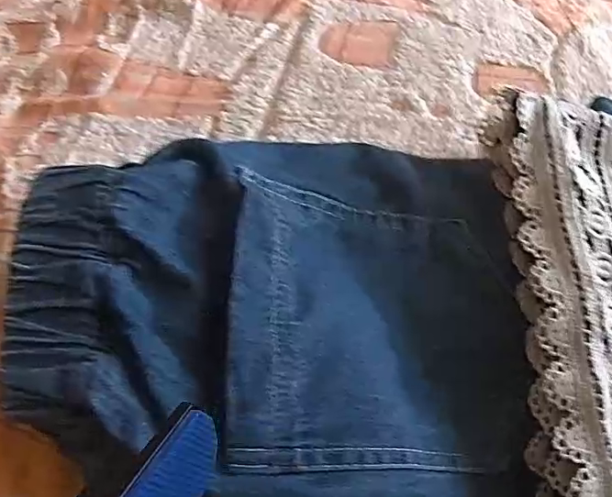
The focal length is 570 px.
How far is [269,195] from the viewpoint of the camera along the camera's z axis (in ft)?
0.65

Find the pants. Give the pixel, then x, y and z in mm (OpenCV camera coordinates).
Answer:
(349, 332), at (14, 27, 184)

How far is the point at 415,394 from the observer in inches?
6.96

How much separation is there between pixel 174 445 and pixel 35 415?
0.08 m

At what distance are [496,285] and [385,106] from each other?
124 millimetres

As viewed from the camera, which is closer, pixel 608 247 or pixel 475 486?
pixel 475 486

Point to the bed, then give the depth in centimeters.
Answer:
(303, 20), 34.0 centimeters

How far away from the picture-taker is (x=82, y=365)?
154 millimetres

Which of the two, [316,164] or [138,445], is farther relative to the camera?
[316,164]

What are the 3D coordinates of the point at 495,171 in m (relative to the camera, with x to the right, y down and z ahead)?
(0.081, -0.034, 0.231)

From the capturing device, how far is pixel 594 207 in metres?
0.20

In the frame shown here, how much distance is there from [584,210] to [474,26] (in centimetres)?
20.3

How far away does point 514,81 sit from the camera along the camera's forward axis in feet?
1.02

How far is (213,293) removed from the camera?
174mm

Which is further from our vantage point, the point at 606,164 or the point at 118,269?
the point at 606,164

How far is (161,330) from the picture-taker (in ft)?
0.54

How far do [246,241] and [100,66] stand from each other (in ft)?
0.66

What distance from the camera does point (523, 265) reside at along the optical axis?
0.20m

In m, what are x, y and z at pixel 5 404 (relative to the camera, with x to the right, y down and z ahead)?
(-0.096, 0.046, 0.153)
